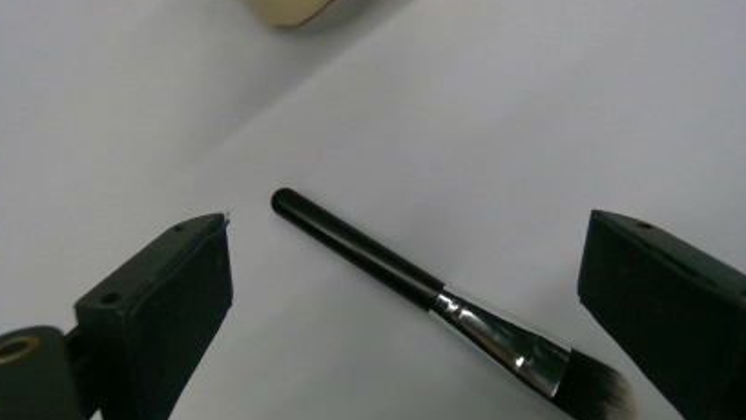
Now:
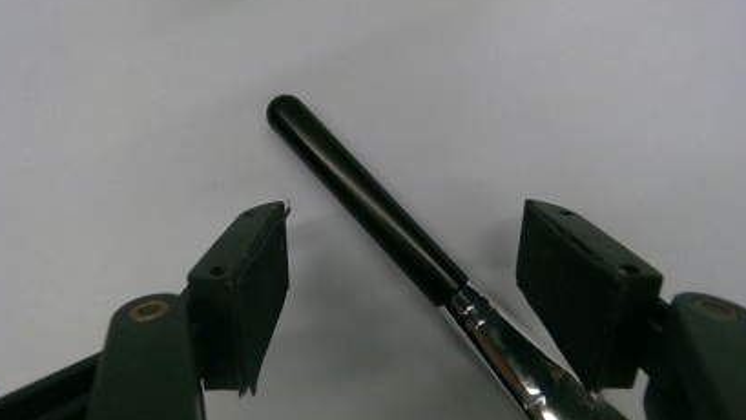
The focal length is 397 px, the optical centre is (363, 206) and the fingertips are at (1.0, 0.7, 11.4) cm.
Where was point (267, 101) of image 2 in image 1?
[270, 195]
